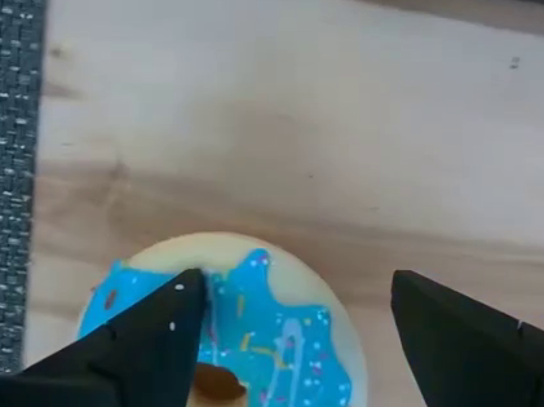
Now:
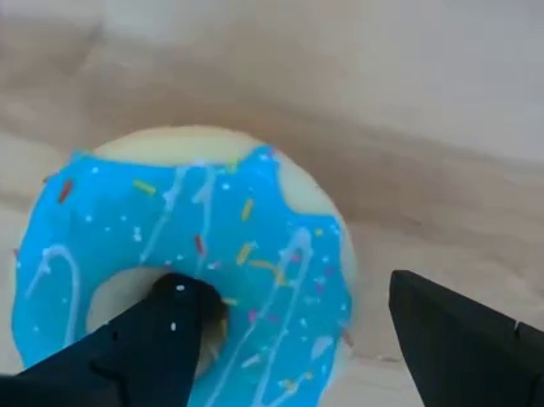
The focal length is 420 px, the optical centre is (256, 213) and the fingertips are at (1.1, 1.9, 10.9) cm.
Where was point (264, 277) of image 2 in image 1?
[266, 362]
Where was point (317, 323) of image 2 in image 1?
[320, 403]
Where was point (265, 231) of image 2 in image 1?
[260, 323]
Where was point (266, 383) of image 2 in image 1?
out of view
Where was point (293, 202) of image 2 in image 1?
[280, 296]
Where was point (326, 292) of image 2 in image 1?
[323, 374]
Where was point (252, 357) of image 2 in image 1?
out of view
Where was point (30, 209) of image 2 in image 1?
[80, 315]
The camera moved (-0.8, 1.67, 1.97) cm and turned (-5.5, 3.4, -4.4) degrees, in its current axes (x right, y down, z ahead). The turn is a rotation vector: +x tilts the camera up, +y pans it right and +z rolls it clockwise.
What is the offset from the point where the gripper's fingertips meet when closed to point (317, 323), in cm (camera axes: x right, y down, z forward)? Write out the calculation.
In image 1: (320, 403)
Lens distortion: small
Without the rotation = (320, 403) rotated by (5.5, -3.4, 4.4) degrees = (280, 359)
Shift in x = 280 − 317 = -37 px
Pixels from centre = 280 − 256 = 24 px
Depth = (focal length × move right − pixels from centre × move ahead) / shift = (420 × (-0.8) − 24 × 1.97) / (-37) = (-336 − 47.28) / (-37) = -383.28 / (-37) = 10.4 cm
Right of the camera = (x − centre x) × depth / focal length = (317 − 256) × 10.4 / 420 = 1.5 cm
Down from the camera = (y − centre y) × depth / focal length = (323 − 213) × 10.4 / 420 = 2.7 cm
From the fingertips = (right, down, depth) − fingertips = (1.5, 2.7, 10.4) − (1.1, 1.9, 10.9) = (0.4, 0.8, -0.5) cm
If I closed now, would that point be between the fingertips? yes
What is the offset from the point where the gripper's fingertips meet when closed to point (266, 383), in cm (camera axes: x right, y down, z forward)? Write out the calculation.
In image 1: out of view, so can't triangulate
Depth by eye ≈ 9.8 cm
Right of the camera = (x − centre x) × depth / focal length = (266 − 256) × 9.8 / 420 = 0.2 cm
Down from the camera = (y − centre y) × depth / focal length = (383 − 213) × 9.8 / 420 = 4.0 cm
From the fingertips = (right, down, depth) − fingertips = (0.2, 4.0, 9.8) − (1.1, 1.9, 10.9) = (-0.9, 2.1, -1.1) cm
If I closed now, would that point be between the fingertips? maybe
